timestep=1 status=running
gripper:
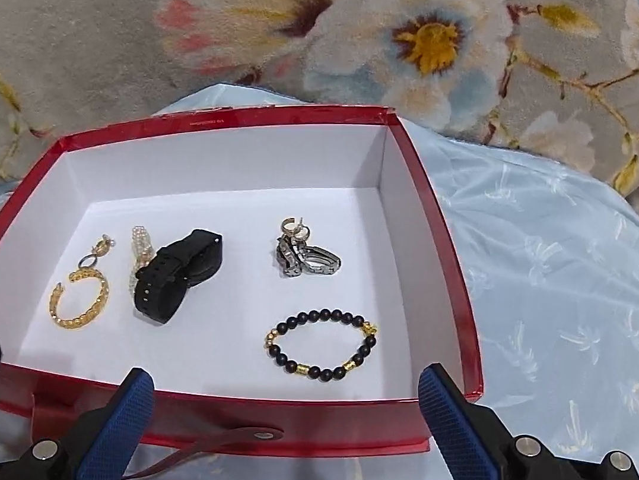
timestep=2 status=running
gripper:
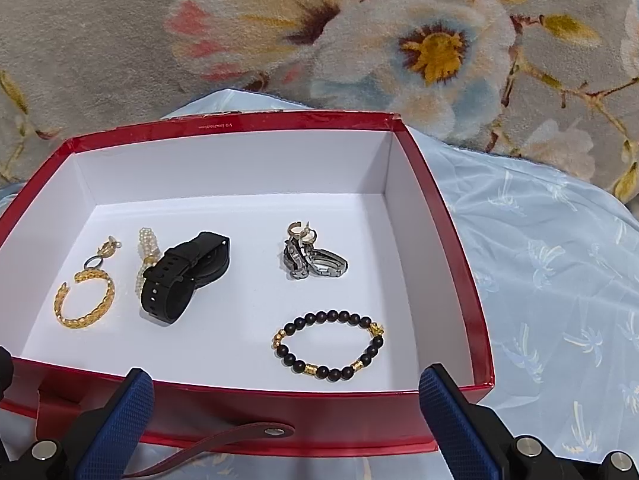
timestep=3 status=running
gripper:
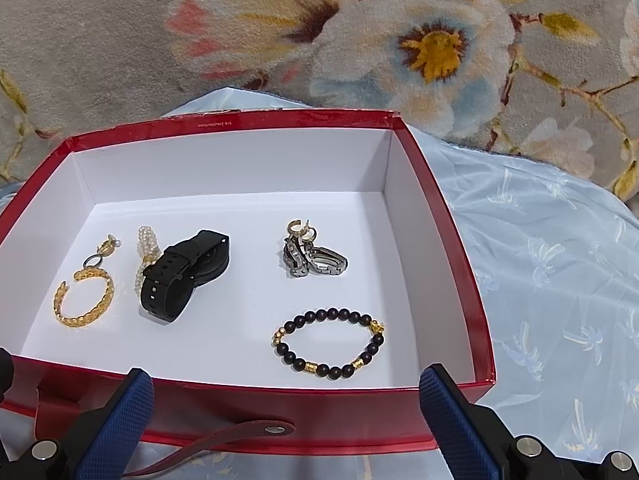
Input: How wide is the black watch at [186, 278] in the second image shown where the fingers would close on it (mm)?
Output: 37mm
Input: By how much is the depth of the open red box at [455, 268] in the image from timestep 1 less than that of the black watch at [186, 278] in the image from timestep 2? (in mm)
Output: 94mm
